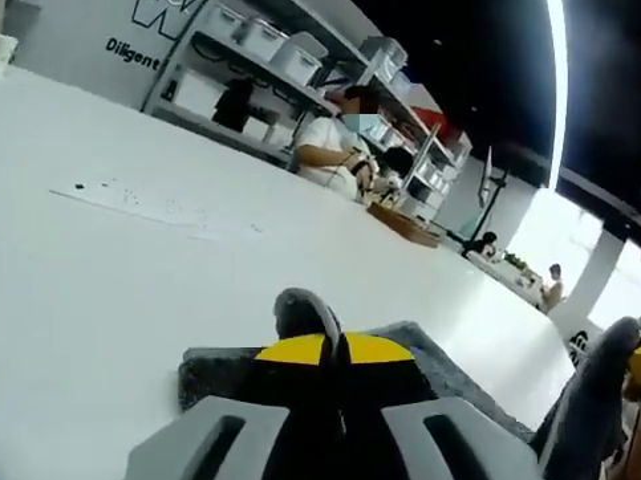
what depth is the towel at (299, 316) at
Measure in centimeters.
I'd say 13.7 cm.
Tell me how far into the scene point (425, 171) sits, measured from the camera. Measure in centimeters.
Somewhere near 372.8 cm.
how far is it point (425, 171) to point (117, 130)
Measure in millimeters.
About 3905 mm.
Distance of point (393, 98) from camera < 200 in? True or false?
True.
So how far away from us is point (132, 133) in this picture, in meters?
0.423 m from the camera.
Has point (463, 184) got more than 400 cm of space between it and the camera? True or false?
True.
